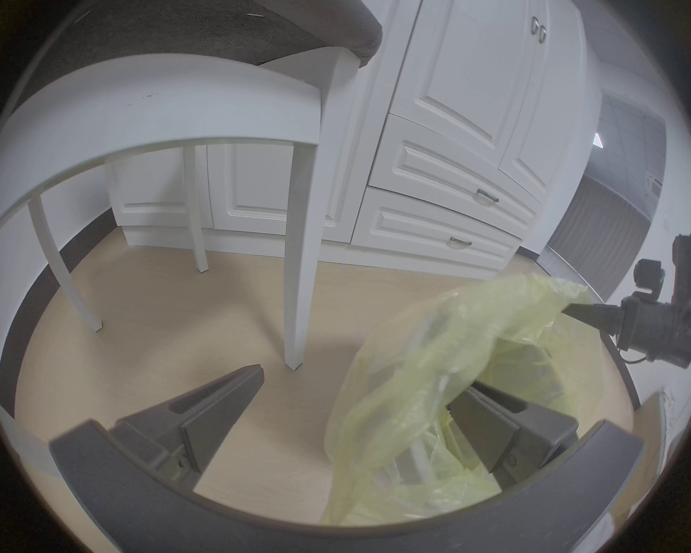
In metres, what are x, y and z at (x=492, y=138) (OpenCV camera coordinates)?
(0.425, -0.402, 0.369)

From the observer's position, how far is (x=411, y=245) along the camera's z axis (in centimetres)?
59.6

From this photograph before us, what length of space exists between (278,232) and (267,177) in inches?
6.03

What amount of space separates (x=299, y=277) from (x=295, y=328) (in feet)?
0.284

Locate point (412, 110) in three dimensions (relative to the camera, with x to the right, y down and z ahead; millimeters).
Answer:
(158, -390, 329)

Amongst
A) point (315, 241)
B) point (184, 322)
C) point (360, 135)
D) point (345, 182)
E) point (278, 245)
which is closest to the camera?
point (315, 241)

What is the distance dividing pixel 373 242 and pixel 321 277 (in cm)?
19.4

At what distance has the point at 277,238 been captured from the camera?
521 mm

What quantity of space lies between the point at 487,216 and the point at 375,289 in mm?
480

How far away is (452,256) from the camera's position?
651 mm

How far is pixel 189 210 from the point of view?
0.327 m

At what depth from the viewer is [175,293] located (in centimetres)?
36.3

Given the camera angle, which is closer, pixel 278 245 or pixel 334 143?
pixel 334 143

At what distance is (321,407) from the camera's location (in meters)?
0.280

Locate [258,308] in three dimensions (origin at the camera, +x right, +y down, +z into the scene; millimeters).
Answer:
(-201, 71, 409)

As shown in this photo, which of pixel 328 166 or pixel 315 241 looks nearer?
pixel 328 166

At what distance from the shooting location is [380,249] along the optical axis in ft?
1.964

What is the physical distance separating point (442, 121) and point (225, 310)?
2.267ft

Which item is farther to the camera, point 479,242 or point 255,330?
point 479,242

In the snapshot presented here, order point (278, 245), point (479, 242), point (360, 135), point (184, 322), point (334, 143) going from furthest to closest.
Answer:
point (479, 242)
point (278, 245)
point (360, 135)
point (184, 322)
point (334, 143)

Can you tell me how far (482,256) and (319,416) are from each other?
81.2cm

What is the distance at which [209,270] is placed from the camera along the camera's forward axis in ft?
1.484

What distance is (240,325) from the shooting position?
35.9 cm
